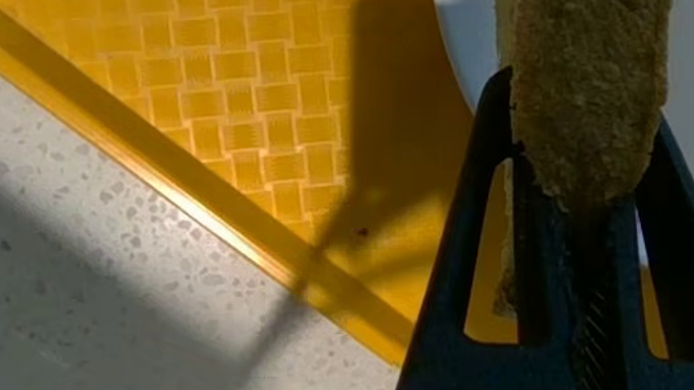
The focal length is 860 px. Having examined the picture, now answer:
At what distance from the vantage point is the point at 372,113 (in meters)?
0.25

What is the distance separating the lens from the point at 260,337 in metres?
0.27

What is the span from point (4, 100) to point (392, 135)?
0.11 m

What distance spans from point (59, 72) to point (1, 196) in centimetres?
3.9

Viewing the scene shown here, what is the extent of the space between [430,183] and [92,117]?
0.314 feet

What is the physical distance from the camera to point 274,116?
9.94 inches

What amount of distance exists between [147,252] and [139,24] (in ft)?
0.22

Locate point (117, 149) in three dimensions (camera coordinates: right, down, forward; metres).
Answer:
(-0.062, -0.013, 0.245)

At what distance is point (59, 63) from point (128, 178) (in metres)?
0.04

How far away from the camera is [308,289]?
0.25m

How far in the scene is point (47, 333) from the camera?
26.8 centimetres

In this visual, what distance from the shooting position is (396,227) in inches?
10.20

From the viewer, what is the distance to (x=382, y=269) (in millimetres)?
263

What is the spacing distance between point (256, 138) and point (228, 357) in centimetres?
7.0

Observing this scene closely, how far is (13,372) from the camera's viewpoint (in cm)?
27.2

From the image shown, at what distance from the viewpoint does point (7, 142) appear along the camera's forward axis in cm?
25.3

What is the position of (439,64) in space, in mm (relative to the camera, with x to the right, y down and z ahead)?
(27, -38, 248)

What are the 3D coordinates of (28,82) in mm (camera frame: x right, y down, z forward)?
(-84, -31, 242)
